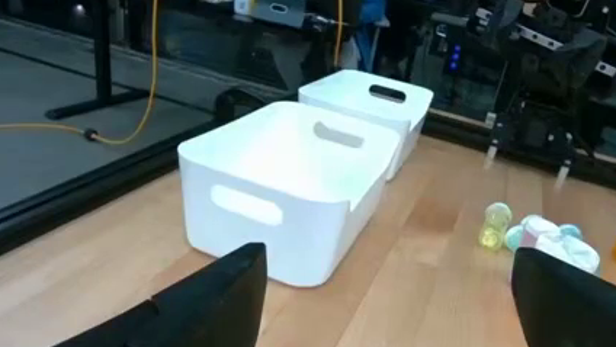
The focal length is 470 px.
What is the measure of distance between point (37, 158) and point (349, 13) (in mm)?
1591

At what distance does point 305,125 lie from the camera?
1.670 feet

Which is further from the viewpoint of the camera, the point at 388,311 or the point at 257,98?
the point at 257,98

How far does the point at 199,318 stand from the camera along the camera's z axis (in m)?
0.073

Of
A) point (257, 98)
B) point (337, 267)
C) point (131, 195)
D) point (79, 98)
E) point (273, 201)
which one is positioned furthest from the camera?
point (79, 98)

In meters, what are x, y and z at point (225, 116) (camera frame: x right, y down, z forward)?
(-0.115, -0.080, 0.687)

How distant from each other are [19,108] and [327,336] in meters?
2.923

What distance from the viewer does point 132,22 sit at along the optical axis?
3.758 m

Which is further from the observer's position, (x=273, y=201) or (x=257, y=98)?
(x=257, y=98)

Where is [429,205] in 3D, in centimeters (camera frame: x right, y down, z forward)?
(13.6, 3.6, 51.5)

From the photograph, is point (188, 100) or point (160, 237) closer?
point (160, 237)

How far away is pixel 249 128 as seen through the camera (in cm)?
45.8

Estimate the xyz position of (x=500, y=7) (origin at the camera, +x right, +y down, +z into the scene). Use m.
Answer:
(0.225, -0.193, 0.536)

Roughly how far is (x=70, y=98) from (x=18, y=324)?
118.87 inches

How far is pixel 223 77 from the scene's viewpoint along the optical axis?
3.666 m

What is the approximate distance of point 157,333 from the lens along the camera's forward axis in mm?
67

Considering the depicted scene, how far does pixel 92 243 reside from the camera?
37.4cm

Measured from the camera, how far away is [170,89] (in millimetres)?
3413

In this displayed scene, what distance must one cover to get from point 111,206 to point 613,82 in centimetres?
52.2

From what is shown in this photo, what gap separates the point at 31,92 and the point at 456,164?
3032 mm

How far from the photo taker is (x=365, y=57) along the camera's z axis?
2.489 meters

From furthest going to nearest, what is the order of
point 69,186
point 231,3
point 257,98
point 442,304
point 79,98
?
point 79,98, point 231,3, point 257,98, point 69,186, point 442,304
